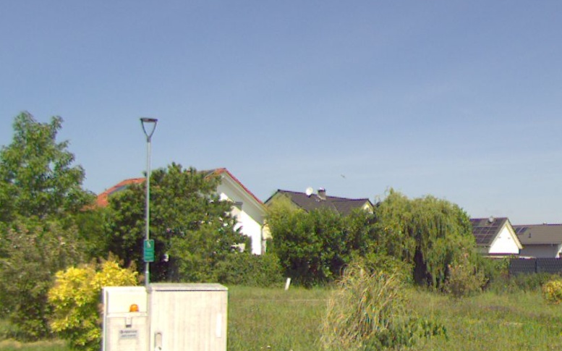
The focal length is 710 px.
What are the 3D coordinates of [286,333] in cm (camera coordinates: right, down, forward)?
(11, 247, 1156)

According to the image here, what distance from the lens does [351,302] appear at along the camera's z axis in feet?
35.8

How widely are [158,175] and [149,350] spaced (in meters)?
33.3

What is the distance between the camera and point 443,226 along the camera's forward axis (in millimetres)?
46094

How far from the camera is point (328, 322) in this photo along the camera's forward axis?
11.0 m

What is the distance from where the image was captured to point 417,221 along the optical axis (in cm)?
4603

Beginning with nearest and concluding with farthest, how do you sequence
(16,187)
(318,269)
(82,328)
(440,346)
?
(82,328) → (440,346) → (16,187) → (318,269)

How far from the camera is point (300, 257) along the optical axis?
136 ft

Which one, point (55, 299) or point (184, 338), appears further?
point (55, 299)

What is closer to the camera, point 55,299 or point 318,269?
point 55,299

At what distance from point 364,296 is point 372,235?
3536 cm

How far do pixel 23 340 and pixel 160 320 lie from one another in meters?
5.82

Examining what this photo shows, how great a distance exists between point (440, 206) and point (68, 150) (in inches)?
1282

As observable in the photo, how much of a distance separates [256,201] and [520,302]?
40.6 meters

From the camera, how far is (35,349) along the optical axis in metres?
9.93

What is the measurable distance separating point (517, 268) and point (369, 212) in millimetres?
10240

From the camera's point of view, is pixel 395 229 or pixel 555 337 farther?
pixel 395 229

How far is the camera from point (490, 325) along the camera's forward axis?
13457 millimetres

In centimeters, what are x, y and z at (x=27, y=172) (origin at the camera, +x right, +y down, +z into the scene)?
(-522, 0, 1636)

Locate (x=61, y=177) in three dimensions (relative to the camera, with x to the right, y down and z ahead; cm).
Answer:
(-460, 10, 1651)

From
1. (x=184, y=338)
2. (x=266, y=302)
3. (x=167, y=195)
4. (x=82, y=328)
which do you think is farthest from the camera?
(x=167, y=195)

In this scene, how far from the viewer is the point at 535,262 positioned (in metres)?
42.4

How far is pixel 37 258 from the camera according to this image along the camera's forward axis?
11.5m
